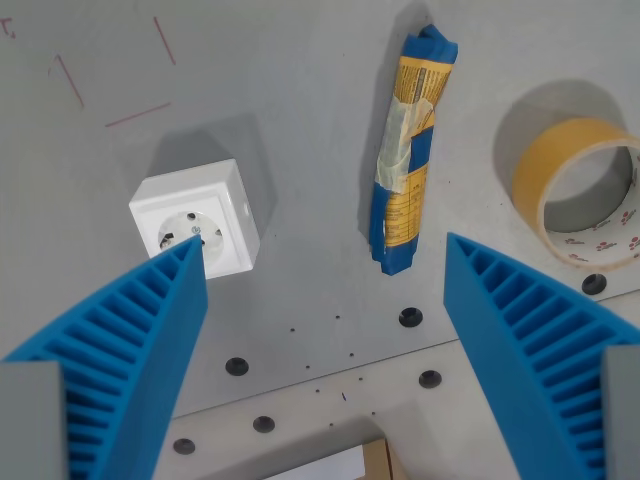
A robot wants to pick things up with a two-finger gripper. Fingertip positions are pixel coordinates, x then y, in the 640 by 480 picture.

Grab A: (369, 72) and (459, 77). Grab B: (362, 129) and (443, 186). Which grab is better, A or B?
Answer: B

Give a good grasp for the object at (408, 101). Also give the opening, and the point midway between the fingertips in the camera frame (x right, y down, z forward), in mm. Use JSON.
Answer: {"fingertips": [[359, 153], [443, 160]], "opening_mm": 56, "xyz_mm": [51, -58, 394]}

